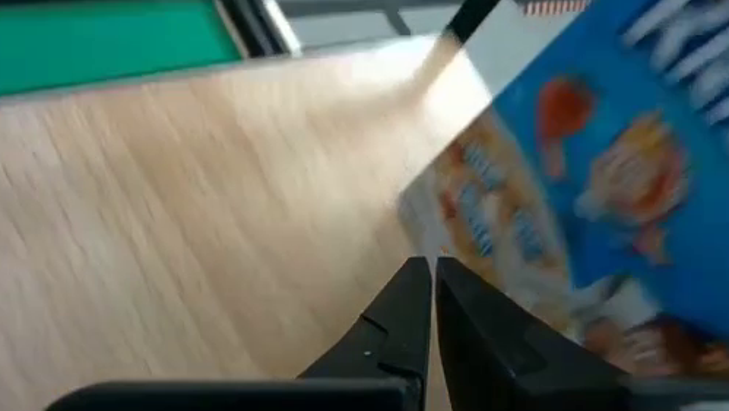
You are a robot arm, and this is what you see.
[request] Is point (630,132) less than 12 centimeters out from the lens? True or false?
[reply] True
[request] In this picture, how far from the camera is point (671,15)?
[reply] That's 6.8 centimeters.
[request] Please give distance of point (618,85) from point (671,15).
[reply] roughly 1.2 centimeters
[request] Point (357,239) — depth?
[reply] I'd estimate 12.3 centimeters.
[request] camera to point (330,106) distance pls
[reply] Close to 13.7 centimeters.
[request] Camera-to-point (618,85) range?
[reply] About 7.6 centimeters from the camera.
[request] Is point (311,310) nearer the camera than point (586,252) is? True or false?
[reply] False
